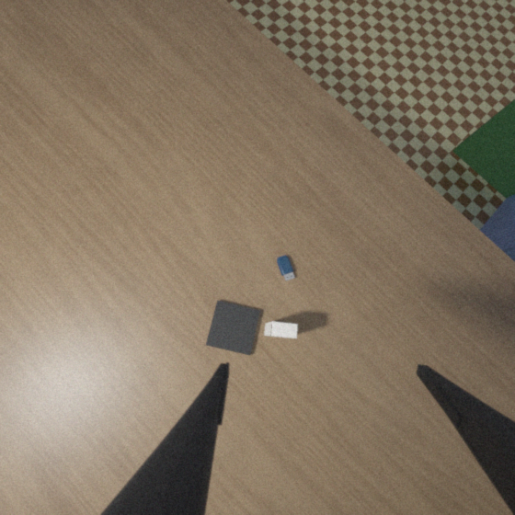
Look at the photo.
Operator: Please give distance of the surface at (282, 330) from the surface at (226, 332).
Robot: approx. 90 mm
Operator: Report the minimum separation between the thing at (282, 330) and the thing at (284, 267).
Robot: approx. 63 mm
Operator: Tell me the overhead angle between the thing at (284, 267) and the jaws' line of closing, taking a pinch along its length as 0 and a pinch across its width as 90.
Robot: approx. 70°
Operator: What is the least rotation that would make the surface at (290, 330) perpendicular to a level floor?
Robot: approx. 90°
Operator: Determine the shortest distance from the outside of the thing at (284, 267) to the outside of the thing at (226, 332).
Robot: approx. 57 mm
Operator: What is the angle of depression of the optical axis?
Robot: approx. 75°
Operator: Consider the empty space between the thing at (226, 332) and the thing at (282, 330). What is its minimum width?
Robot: approx. 12 mm
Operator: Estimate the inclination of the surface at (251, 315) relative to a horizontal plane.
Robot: approx. 0°
